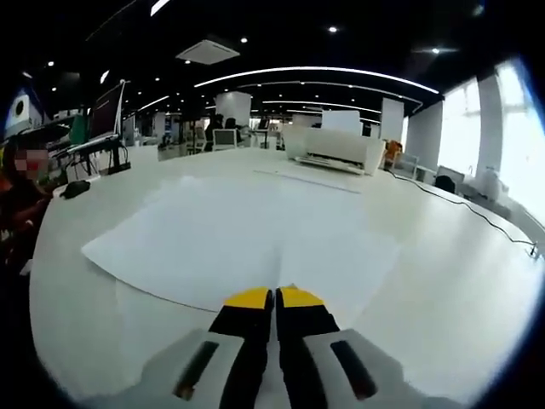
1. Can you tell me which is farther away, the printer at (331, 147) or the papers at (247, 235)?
The printer, it's more distant.
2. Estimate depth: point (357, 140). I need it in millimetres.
About 592 mm from the camera.
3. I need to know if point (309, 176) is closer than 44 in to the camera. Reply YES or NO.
YES
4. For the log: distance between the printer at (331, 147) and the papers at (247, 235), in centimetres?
It comes to 60 cm.
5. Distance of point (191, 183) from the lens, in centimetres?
Maybe 37 cm.
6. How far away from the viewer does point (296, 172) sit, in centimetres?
The camera is 52 cm from point (296, 172).
